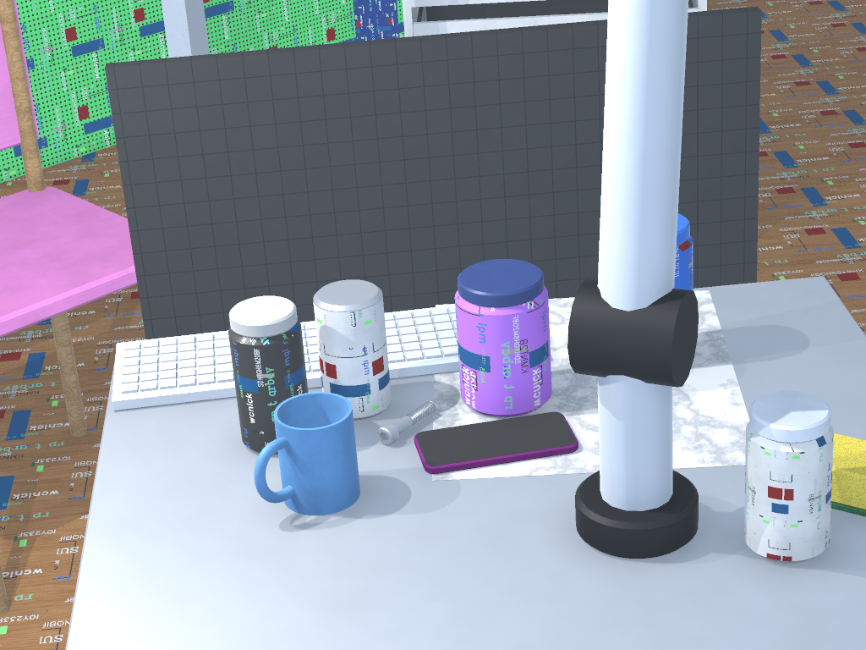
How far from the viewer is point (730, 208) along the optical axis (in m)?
2.230

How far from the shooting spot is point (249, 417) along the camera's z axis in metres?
1.626

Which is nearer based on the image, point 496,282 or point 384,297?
point 496,282

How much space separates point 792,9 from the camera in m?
5.140

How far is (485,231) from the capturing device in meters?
2.214

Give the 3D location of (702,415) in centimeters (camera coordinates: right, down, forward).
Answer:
(25.4, 8.5, 165.7)

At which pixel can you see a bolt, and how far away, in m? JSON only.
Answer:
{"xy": [404, 423], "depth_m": 1.653}

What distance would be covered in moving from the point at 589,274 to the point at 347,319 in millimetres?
675

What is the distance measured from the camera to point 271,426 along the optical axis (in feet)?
5.323

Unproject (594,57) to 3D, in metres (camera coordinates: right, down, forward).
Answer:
(0.195, -0.324, 2.128)

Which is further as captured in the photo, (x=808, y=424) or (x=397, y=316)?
(x=397, y=316)

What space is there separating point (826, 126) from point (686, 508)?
9.714 feet

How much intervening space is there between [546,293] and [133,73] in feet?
2.252

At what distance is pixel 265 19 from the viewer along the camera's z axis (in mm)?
4669

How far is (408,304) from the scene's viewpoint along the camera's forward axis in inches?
88.53

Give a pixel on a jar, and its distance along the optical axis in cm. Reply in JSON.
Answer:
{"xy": [503, 338], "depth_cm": 163.4}

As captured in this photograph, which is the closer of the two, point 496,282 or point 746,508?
point 746,508

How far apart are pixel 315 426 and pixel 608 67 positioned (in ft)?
1.442

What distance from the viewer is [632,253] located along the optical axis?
136.4 cm
